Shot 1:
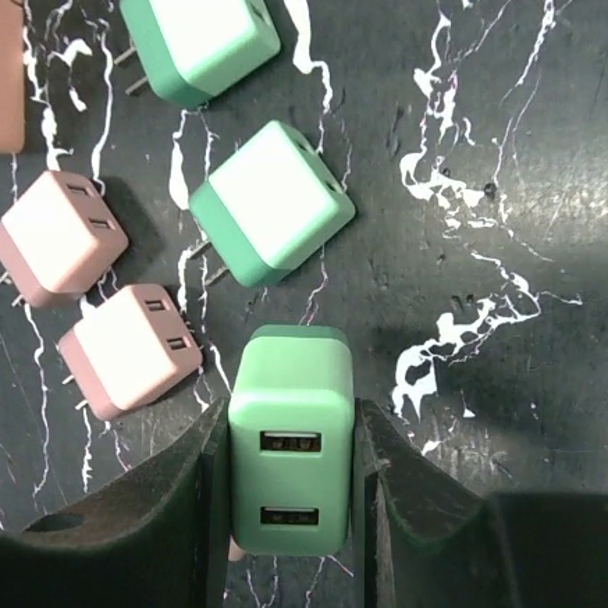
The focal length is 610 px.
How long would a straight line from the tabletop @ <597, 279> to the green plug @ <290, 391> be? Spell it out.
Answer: Twelve centimetres.
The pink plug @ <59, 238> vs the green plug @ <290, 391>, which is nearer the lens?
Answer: The green plug.
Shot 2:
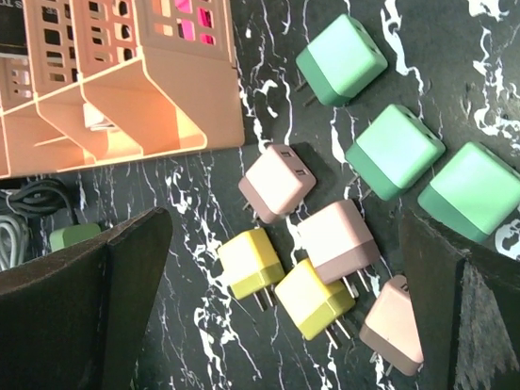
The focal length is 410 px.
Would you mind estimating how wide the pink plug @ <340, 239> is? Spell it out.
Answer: Four centimetres.
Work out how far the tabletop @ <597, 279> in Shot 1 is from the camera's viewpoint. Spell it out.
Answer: Nineteen centimetres.
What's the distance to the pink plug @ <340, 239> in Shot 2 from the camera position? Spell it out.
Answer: Twenty-seven centimetres.
